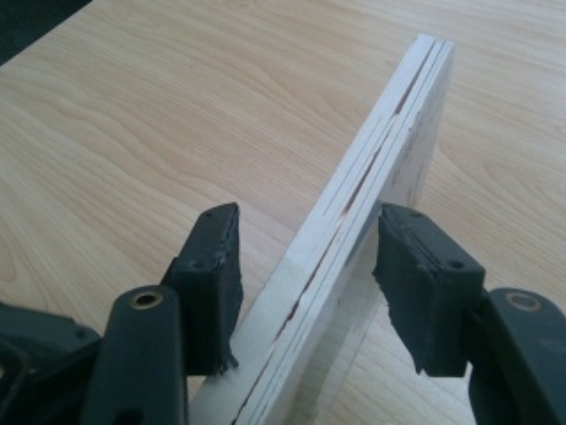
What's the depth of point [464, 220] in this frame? Approx. 0.224 m
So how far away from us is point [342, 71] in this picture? Approx. 0.301 m
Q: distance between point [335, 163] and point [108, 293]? Approx. 0.165 m
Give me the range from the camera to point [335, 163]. Approx. 0.257 m
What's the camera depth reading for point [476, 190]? Approx. 0.233 m
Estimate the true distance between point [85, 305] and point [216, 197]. Approx. 0.104 m
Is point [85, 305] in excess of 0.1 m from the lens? Yes
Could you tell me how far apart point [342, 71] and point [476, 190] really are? Approx. 0.138 m
